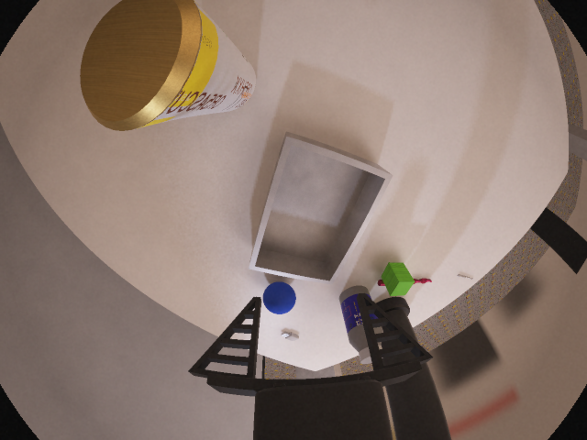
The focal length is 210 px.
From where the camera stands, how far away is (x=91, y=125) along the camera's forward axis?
0.472ft

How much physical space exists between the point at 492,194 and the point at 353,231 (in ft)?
0.816

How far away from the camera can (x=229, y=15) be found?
0.371 ft

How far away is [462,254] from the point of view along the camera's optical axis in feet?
0.885

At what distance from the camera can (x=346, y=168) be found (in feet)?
0.626

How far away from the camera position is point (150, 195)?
19.7cm

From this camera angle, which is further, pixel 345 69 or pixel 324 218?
pixel 324 218

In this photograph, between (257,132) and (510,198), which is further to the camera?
(510,198)

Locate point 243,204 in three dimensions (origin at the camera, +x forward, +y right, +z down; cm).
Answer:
(21.0, -5.1, -1.5)

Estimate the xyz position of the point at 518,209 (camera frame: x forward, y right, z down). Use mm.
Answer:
(230, 428, -20)

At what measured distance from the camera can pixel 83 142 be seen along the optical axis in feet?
0.499

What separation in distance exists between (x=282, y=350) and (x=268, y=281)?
8.98 inches

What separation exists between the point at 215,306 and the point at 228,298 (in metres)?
0.037

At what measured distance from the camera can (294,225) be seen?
22.2 cm

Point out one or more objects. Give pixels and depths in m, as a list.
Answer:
- can (160,65): 0.038 m
- USB stick (290,335): 0.334 m
- ball (279,298): 0.235 m
- bottle (356,322): 0.234 m
- tray (315,210): 0.213 m
- block (397,279): 0.234 m

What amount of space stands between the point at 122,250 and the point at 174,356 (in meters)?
0.391

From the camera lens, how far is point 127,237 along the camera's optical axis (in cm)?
22.5
